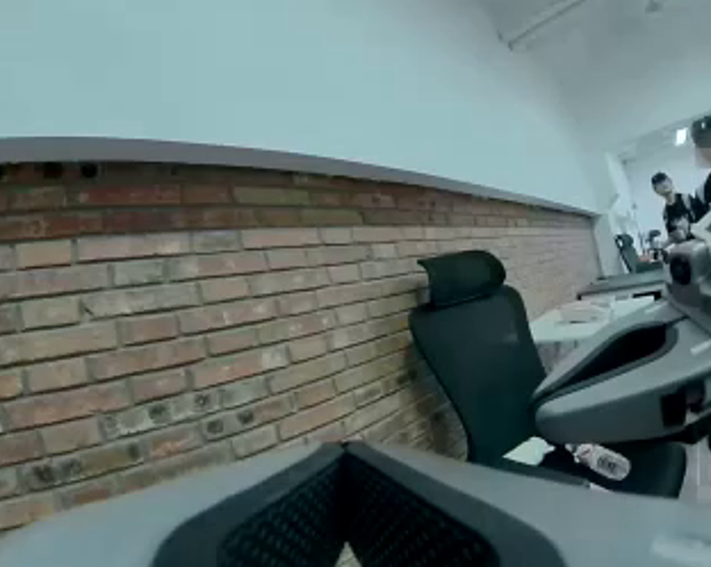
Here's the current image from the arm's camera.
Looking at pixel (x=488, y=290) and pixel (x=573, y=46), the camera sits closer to pixel (x=488, y=290).
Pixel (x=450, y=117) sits 1.31 m from the camera.
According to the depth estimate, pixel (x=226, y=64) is 0.68 m from the camera.
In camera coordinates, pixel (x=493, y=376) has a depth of 1.01 m.
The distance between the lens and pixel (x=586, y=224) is 3.17 m.
